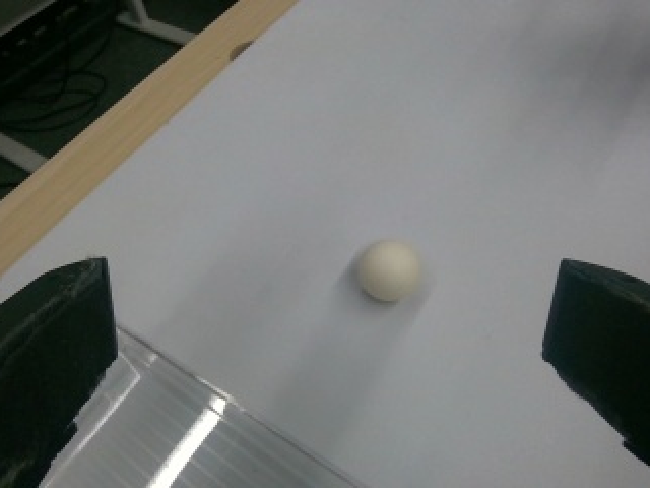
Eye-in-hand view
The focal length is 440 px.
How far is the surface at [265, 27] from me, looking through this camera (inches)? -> About 19.9 in.
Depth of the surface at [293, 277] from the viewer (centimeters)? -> I'd estimate 31.2 cm.
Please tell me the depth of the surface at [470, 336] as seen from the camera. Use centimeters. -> Close to 28.6 cm.
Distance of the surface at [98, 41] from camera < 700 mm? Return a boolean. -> false
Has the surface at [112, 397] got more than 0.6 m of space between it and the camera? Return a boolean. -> false
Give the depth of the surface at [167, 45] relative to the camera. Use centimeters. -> Depth: 168.1 cm.
